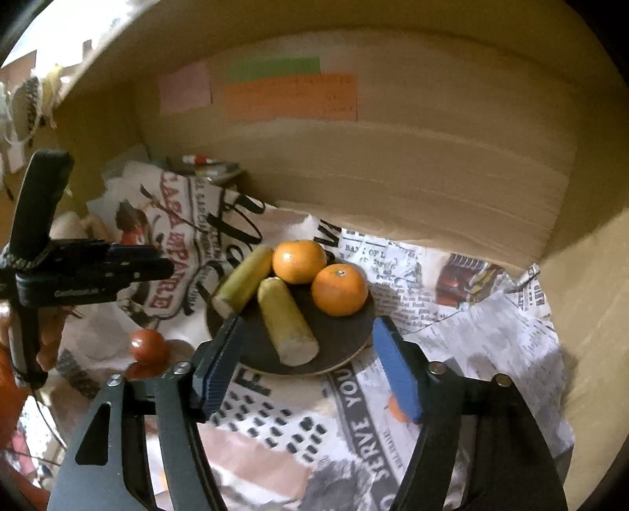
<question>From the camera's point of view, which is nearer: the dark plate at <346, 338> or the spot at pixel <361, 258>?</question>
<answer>The dark plate at <346, 338> sits closer.</answer>
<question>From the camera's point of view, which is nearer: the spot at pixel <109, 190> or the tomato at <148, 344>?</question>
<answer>The tomato at <148, 344> sits closer.</answer>
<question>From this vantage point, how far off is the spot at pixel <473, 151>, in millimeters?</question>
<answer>Maybe 227 mm.</answer>
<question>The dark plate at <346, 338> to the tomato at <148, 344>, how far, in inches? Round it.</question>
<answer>Approximately 8 in.</answer>
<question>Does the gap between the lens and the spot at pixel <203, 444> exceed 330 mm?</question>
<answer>No.</answer>
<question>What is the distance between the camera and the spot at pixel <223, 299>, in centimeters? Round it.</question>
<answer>Roughly 25 cm.</answer>
